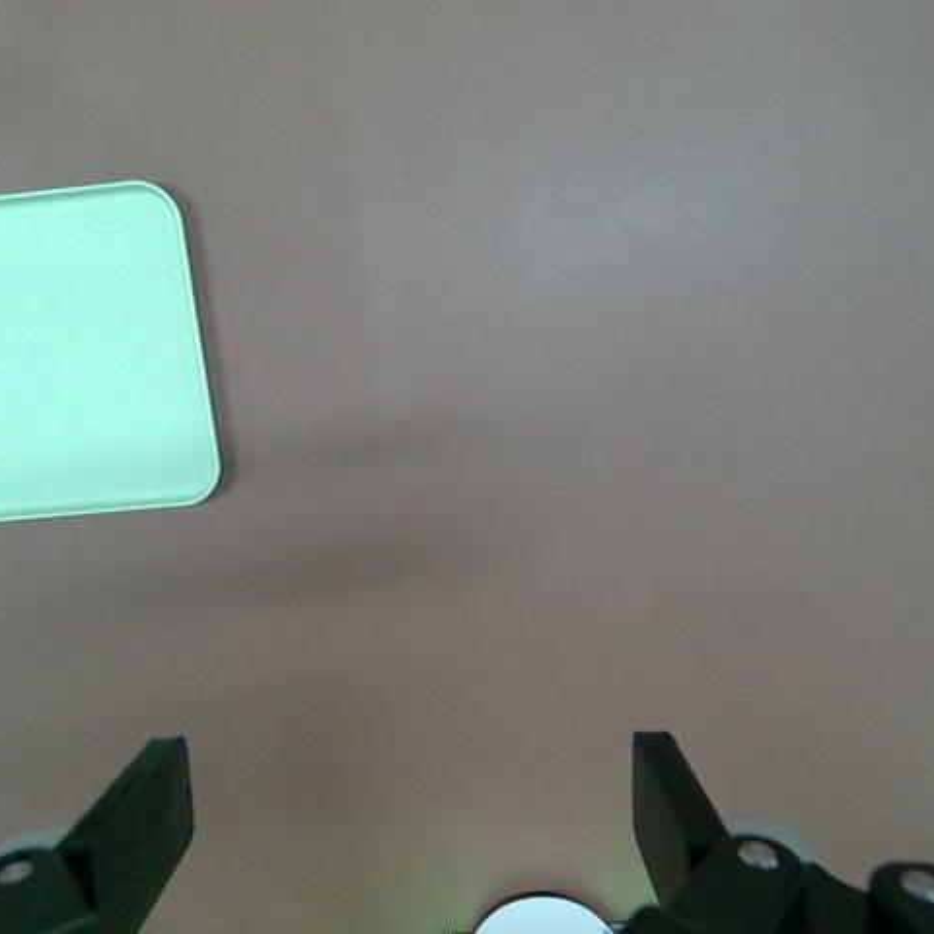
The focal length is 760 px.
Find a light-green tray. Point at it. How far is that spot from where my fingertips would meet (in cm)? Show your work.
Where the fingertips would meet: at (412, 744), depth: about 16.4 cm
Light-green tray: at (22, 374), depth: about 63.2 cm
Forward = object depth - fingertip depth = 63.2 - 16.4 = 46.8 cm
Right of the fingertips: about -36.1 cm
Down from the fingertips: about -14.1 cm
Total distance = sqrt(forward^2 + right^2 + down^2) = sqrt(46.8^2 + (-36.1)^2 + (-14.1)^2) = 60.8 cm
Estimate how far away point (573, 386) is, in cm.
62.2
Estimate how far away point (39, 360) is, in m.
0.630
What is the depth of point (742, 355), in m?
0.612
